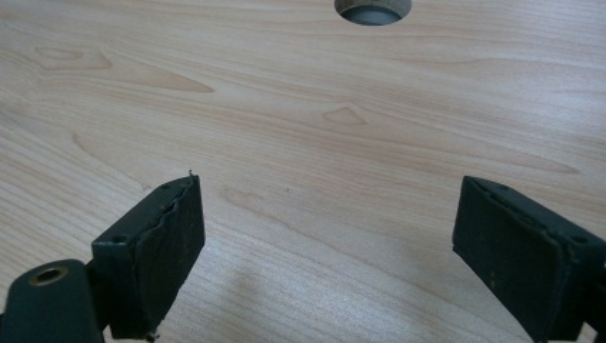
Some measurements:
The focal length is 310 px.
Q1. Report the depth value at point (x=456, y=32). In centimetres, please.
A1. 18.4

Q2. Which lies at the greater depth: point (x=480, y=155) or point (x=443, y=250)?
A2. point (x=480, y=155)

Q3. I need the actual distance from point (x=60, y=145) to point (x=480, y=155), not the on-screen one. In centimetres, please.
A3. 20.7

